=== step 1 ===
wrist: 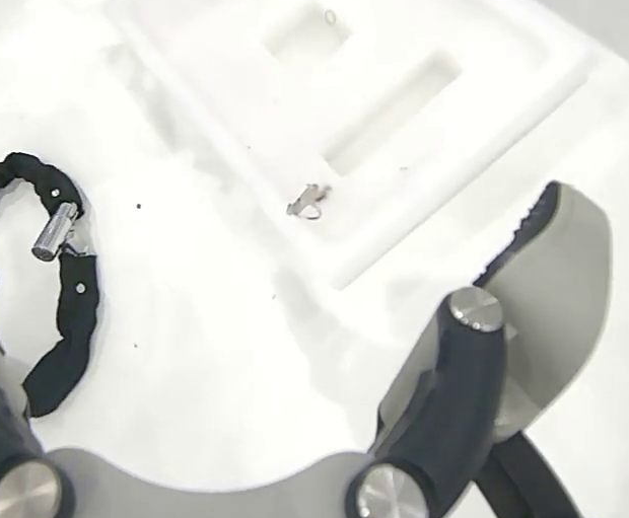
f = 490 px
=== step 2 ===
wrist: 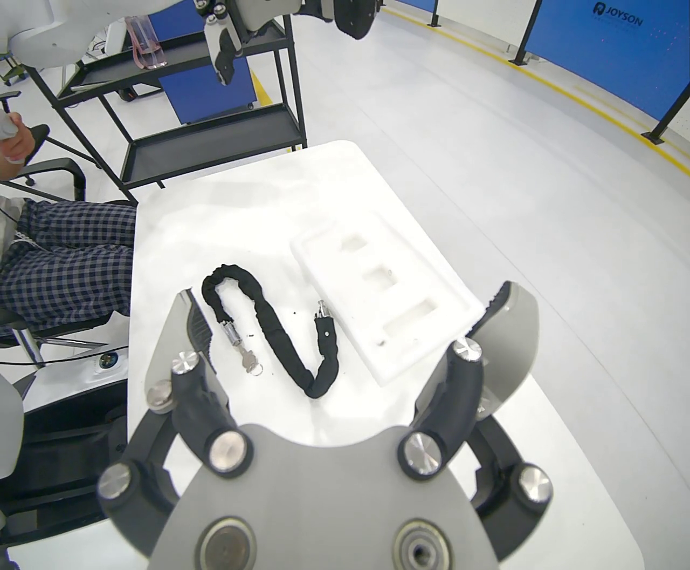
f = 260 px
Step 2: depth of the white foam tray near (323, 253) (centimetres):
48
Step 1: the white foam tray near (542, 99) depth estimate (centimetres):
29
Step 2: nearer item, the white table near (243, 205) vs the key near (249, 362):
key
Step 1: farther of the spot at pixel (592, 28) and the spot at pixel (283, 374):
spot at pixel (592, 28)
